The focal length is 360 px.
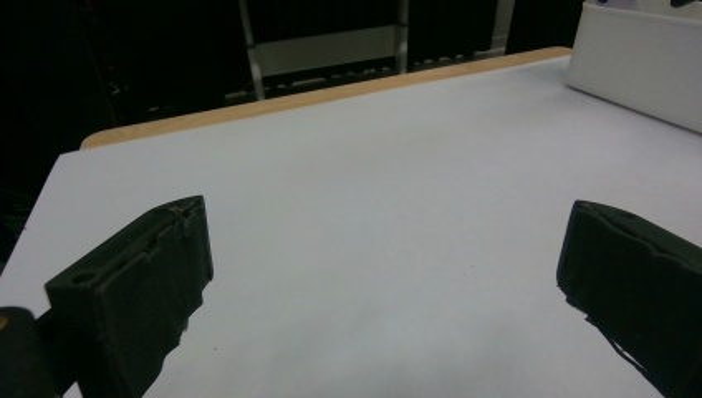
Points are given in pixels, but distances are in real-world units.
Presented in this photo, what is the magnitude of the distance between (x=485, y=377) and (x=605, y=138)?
29.3 centimetres

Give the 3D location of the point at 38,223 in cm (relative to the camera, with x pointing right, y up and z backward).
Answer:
(-24.3, -1.8, -27.7)

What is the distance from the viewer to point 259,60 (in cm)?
163.2

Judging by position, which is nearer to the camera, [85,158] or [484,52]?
[85,158]

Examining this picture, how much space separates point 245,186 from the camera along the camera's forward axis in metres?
0.31

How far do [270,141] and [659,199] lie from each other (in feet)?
1.11

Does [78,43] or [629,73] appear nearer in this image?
[629,73]

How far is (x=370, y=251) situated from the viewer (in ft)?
0.79

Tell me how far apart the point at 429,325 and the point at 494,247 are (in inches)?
3.06

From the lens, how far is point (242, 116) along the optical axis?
46.4 centimetres

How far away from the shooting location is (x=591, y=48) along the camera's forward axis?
40.8 cm

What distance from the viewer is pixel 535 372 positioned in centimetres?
17.2

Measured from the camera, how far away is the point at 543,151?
0.33 meters

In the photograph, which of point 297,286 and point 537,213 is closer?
point 297,286

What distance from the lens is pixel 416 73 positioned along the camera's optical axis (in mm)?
574

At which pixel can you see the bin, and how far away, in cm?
(636,57), 37.0 cm

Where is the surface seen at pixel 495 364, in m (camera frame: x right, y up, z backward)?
(0.071, -0.081, -0.176)

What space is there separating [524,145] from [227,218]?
10.95 inches
